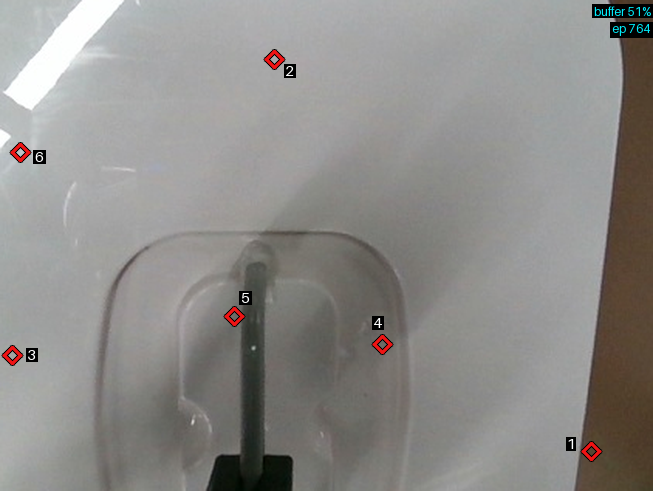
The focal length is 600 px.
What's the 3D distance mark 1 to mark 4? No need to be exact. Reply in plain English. A string stretched from mark 1 to mark 4 would measure 0.49 meters.
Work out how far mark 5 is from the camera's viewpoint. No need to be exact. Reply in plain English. The estimated depth of mark 5 from the camera is 0.19 meters.
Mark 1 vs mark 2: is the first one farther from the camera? Yes.
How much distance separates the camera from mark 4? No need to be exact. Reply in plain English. In camera coordinates, mark 4 has a depth of 0.20 meters.
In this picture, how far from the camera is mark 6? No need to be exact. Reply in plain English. In this image, the depth of mark 6 is roughly 0.16 meters.
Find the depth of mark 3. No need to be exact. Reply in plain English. From the viewpoint of this photo, mark 3 is 0.17 meters away.
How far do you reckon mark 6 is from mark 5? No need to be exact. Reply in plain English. Measured in 3D, the distance from mark 6 to mark 5 is 0.08 meters.
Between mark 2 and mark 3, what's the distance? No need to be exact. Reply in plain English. distance from mark 2 to mark 3 is roughly 0.12 meters
